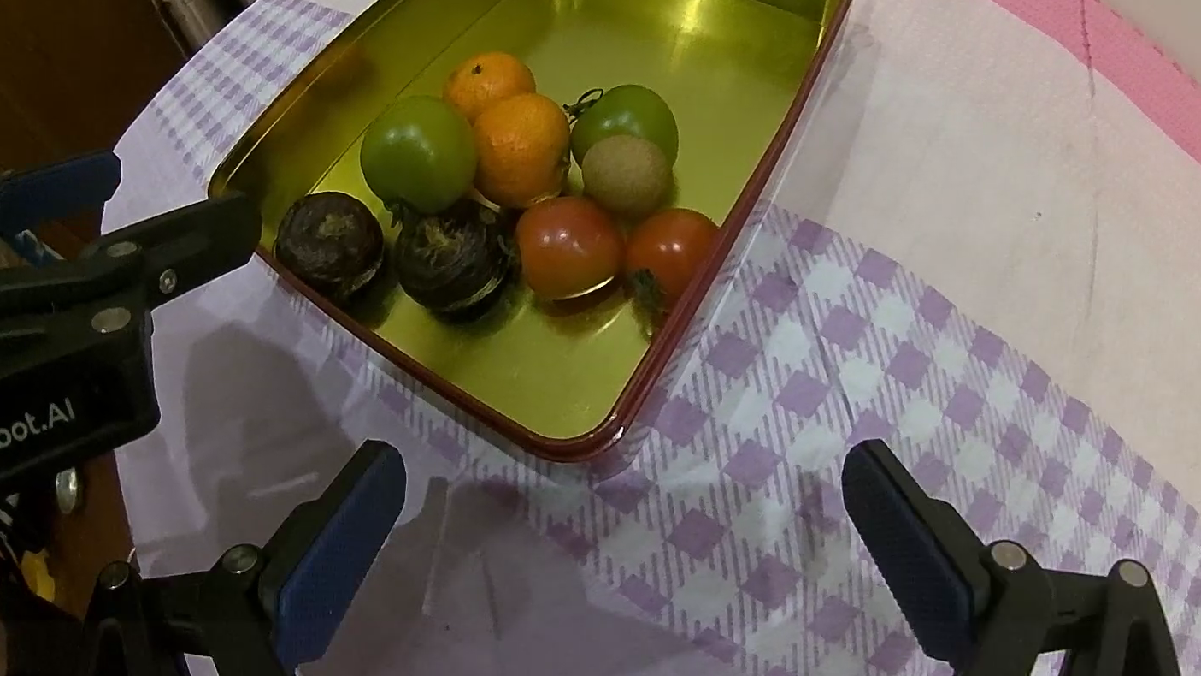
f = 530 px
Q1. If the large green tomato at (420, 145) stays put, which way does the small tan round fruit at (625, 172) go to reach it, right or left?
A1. Left

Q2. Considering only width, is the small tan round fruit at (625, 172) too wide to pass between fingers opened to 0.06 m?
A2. Nope

